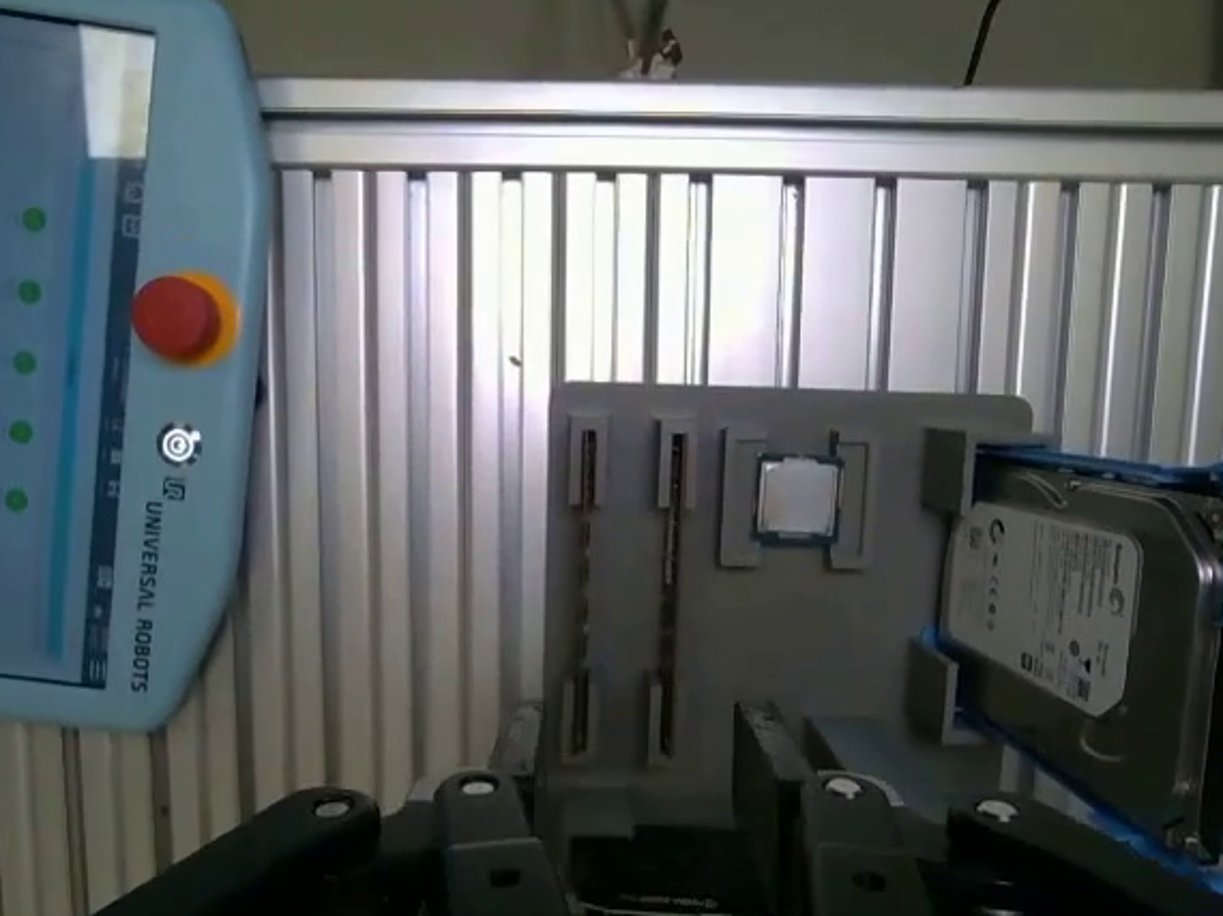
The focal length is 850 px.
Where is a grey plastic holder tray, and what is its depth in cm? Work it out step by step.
Position in the image: (803, 629)
Edge pixels: (547, 584), (936, 596)
Size in pixels = √((936 − 547)² + (596 − 584)²) = 389 px
Actual size ≈ 16.9 cm
Distance from the camera = focal length × actual size / size in pixels = 850 × 16.9 / 389 = 36.9 cm
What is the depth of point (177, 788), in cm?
38.2
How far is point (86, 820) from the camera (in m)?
0.385
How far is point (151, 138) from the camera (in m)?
0.321
